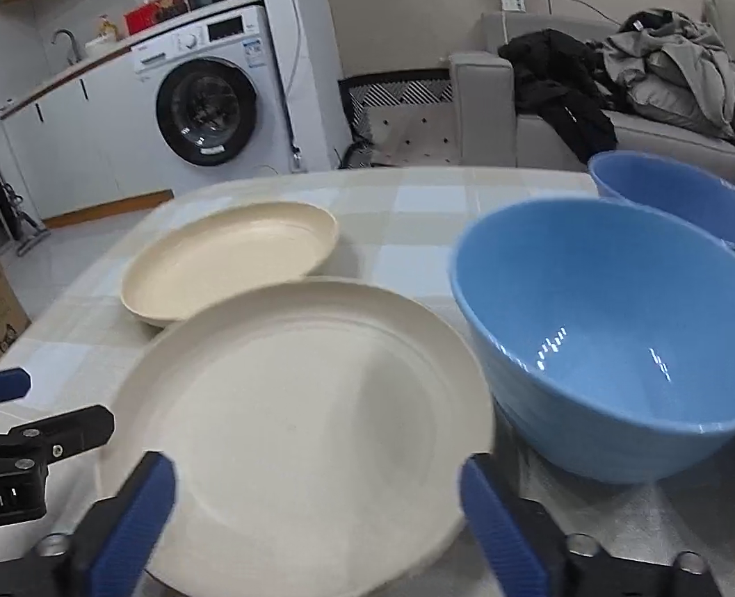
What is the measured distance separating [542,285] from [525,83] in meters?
1.387

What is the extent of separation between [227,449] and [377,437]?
0.086 metres

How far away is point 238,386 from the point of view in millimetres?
259

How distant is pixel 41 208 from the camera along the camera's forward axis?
225.8 centimetres

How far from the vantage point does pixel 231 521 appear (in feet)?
0.599

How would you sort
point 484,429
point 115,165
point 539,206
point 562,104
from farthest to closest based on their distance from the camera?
point 115,165 → point 562,104 → point 539,206 → point 484,429

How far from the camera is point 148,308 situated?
0.352 metres

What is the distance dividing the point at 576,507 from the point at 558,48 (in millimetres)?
1614

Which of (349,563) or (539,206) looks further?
(539,206)

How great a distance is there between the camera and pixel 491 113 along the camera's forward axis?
4.367ft

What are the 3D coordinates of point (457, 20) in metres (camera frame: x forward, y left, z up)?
(1.793, -0.494, 1.414)

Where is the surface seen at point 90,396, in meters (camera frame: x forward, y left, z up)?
(0.277, 0.216, -0.073)

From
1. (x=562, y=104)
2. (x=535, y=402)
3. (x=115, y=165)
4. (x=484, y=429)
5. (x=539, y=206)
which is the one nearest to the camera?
(x=535, y=402)

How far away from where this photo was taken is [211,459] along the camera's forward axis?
216 millimetres

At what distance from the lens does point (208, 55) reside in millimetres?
1533

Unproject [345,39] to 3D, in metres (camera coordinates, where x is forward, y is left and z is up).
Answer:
(1.950, 0.071, 1.370)

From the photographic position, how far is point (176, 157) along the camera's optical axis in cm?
192.9

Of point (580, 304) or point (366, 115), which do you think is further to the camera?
point (366, 115)

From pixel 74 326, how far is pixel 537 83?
59.87 inches

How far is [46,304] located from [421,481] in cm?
190.3

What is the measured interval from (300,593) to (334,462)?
0.078 metres

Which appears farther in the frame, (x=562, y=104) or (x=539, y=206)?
(x=562, y=104)

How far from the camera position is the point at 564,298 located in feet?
0.821
